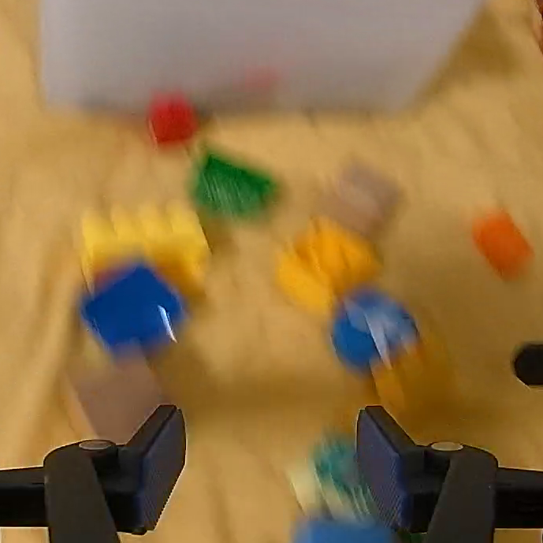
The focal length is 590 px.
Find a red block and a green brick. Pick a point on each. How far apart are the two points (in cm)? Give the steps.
Red block: at (172, 119), depth ≈ 29.1 cm
Green brick: at (232, 184), depth ≈ 27.2 cm
Offset in the image plane ≈ 5.0 cm
Depth offset = 29.1 - 27.2 = 1.9 cm
Total distance = √(offset in the image plane² + depth offset²) = √(5.0² + 1.9²) = 5.3 cm
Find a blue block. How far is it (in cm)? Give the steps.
Pixel: (133, 314)
Edge pixels: (101, 274), (163, 345)
Apparent span = √((163 - 101)² + (345 - 274)²) = 94 px
Physical span ≈ 3.6 cm
Depth = focal length × physical span / apparent span = 590 × 3.6 / 94 = 22.6 cm
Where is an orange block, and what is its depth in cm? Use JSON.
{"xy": [503, 239], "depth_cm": 30.2}
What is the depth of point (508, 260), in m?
0.30
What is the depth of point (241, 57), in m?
0.29
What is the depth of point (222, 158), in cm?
27.7
